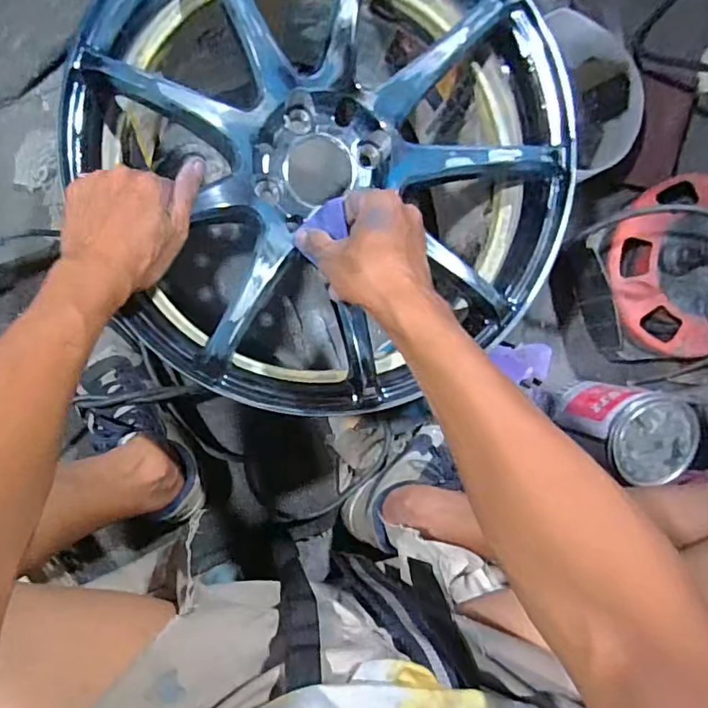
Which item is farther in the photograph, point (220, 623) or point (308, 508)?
point (308, 508)

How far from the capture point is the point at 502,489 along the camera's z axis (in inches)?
12.62

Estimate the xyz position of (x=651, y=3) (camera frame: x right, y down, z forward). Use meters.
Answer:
(0.333, -0.396, 0.747)

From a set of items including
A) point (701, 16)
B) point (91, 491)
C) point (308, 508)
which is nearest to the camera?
point (91, 491)

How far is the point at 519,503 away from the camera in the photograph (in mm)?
313

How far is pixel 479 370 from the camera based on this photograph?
0.341 m

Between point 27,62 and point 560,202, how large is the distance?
23.61 inches

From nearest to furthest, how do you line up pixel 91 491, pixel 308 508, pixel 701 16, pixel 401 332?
1. pixel 401 332
2. pixel 91 491
3. pixel 308 508
4. pixel 701 16

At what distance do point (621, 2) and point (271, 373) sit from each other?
0.609m

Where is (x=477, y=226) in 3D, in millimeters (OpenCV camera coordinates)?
(122, -127, 611)

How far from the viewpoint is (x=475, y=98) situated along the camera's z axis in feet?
1.886

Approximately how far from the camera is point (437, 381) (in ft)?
1.139

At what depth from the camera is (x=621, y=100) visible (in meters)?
0.680

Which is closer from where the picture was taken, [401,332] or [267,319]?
[401,332]

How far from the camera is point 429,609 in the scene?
0.415m

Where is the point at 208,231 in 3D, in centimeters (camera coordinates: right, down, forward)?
(-17.6, -13.9, 63.0)

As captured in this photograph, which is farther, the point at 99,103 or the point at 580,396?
the point at 580,396

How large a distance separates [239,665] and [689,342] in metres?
0.612

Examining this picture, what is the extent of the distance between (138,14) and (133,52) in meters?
0.028

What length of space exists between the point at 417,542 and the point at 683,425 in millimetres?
330

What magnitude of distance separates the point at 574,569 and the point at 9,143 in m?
0.712

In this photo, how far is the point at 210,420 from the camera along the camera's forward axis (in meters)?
0.632

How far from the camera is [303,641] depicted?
343 millimetres
